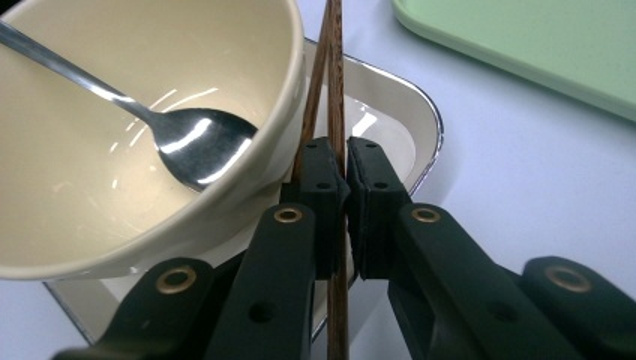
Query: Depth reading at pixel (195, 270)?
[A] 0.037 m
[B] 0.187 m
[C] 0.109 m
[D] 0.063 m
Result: D
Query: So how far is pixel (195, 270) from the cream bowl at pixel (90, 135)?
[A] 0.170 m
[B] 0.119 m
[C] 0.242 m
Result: B
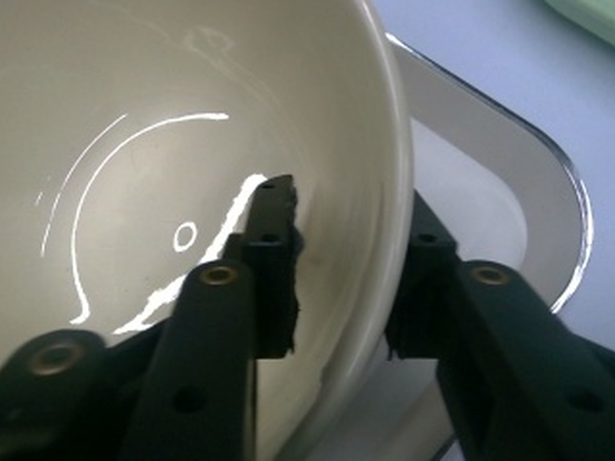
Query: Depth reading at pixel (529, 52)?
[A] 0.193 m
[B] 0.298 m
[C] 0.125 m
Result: C
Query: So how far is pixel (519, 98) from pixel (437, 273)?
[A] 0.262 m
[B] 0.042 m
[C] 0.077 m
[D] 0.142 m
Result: C
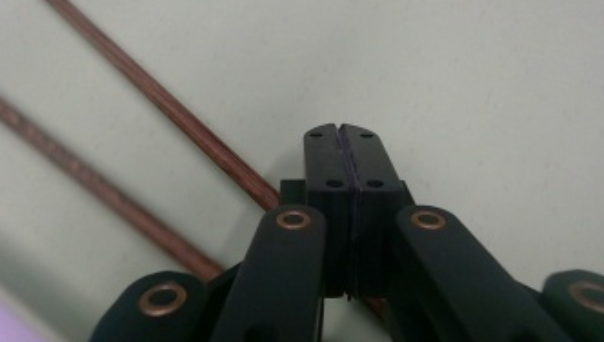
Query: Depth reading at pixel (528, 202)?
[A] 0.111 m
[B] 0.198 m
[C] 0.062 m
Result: A
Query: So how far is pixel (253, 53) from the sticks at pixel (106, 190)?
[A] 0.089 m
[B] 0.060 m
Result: B
